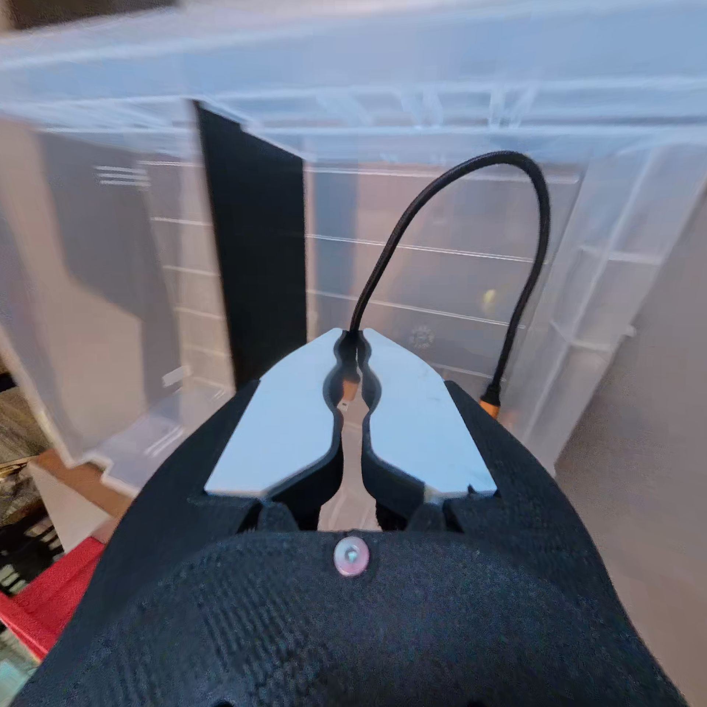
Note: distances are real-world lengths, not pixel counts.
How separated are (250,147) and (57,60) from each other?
0.182 ft

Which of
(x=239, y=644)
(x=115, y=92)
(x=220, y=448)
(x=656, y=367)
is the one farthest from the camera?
(x=656, y=367)

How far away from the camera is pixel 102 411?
0.715 ft

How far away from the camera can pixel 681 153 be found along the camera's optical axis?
8.4 centimetres

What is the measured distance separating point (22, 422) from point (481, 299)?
3707 millimetres

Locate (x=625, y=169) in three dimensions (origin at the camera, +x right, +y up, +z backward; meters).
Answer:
(0.092, 0.062, -0.100)

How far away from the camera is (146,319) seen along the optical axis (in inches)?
9.14

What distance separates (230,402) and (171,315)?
0.21 metres

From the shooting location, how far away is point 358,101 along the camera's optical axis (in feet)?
0.28

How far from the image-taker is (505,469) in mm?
69

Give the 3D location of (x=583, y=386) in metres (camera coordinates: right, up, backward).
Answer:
(0.093, -0.013, -0.120)

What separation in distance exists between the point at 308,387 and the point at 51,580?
559 millimetres

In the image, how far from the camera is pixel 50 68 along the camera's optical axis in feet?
0.29

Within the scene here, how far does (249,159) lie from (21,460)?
14.416 feet

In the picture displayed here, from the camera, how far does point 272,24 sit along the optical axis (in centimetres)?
6.1

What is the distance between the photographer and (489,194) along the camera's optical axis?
0.14 m

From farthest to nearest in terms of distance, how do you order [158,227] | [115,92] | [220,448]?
[158,227] → [115,92] → [220,448]

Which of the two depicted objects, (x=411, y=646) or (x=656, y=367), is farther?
(x=656, y=367)

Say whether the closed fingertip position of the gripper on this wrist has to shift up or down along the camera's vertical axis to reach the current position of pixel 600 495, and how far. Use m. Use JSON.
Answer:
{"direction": "down", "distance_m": 0.100}

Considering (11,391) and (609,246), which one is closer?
(609,246)

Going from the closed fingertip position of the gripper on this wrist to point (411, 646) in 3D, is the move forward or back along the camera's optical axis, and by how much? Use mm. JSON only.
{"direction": "back", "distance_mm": 104}

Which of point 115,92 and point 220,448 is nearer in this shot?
point 220,448

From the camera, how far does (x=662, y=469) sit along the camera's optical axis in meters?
0.17

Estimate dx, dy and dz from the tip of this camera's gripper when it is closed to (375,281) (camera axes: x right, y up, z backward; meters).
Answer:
(0.009, 0.020, 0.023)

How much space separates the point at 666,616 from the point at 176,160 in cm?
45.7

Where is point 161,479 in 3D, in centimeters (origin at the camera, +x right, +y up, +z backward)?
(-4.3, -2.8, -6.6)

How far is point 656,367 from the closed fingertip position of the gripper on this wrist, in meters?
0.15
